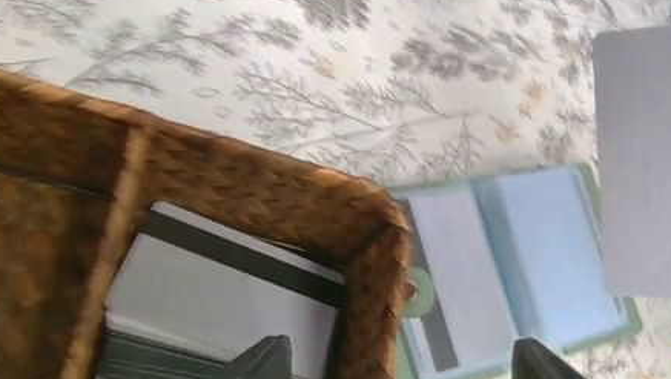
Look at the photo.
Identify whichever of the spot at pixel (527, 75) and the spot at pixel (631, 184) lies farther from the camera. The spot at pixel (527, 75).
The spot at pixel (237, 241) is how far from the camera? 28.5 cm.
How far does the spot at pixel (650, 344) lie from the point of view of this shot? 35.4 cm.
Say which is more distant from the camera: the spot at pixel (315, 158) or the spot at pixel (587, 57). The spot at pixel (587, 57).
Can you tell how far the spot at pixel (403, 171) is from the camera? 34.1 cm.
